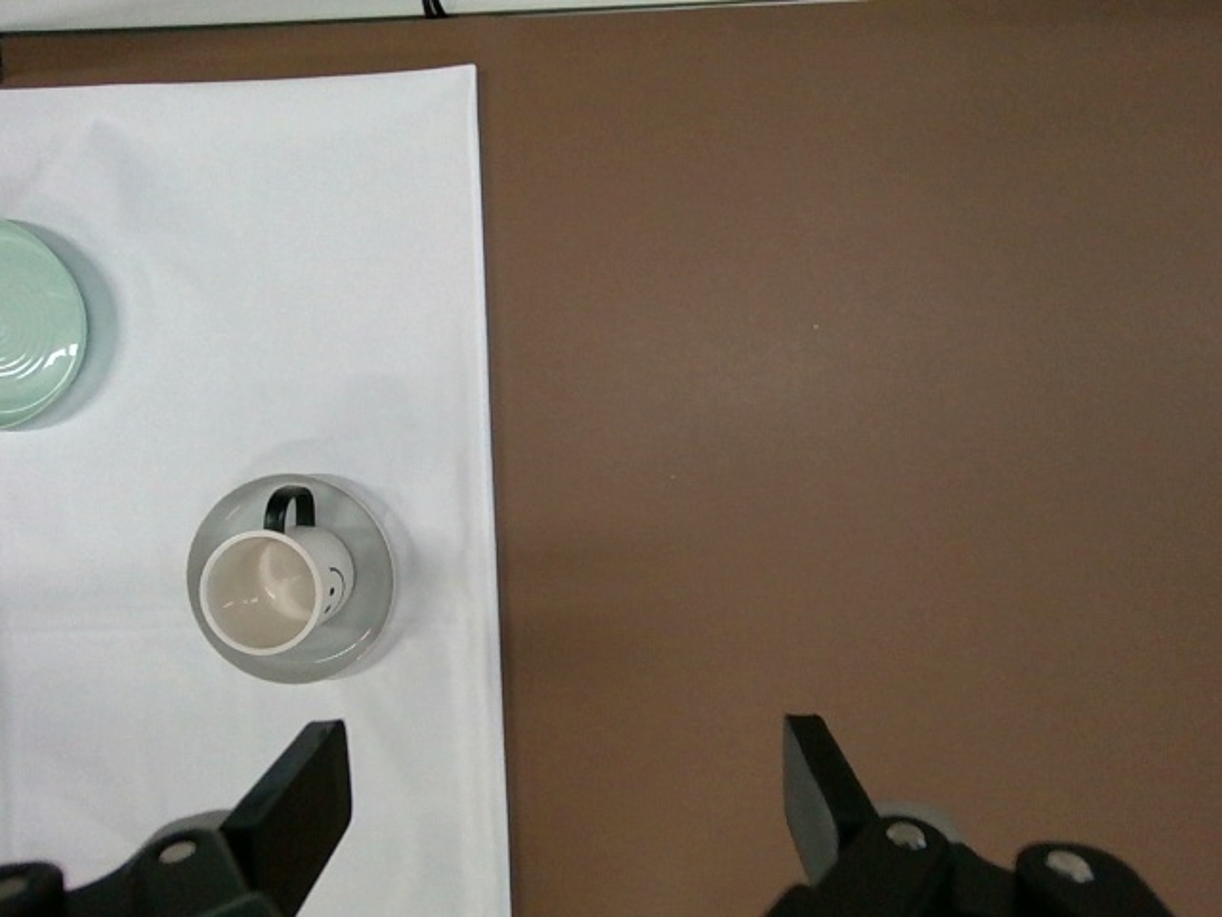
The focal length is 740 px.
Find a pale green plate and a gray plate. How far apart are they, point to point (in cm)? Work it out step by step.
Pale green plate: pixel (29, 354), depth ≈ 63.9 cm
Gray plate: pixel (365, 570), depth ≈ 64.3 cm
Difference across the image ≈ 34.9 cm
Depth difference = 64.3 - 63.9 = 0.4 cm
Straight-line distance = √(difference across the image² + depth difference²) = √(34.9² + 0.4²) = 34.9 cm
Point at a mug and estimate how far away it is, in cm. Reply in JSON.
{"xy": [258, 589], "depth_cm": 64.0}
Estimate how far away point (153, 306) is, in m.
0.65
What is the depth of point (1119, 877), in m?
0.09
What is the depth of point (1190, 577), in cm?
62.3
